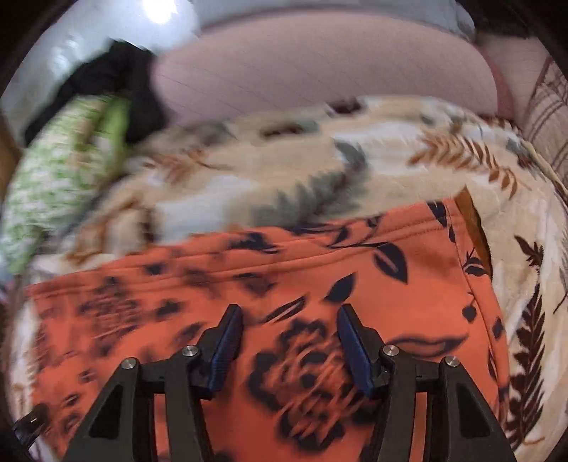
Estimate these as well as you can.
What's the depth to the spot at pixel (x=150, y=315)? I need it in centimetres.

13.1 cm

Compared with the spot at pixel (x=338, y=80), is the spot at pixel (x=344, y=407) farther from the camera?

No

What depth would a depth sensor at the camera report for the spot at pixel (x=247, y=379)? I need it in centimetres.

10.2 cm

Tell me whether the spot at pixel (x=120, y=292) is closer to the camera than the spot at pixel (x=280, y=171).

Yes

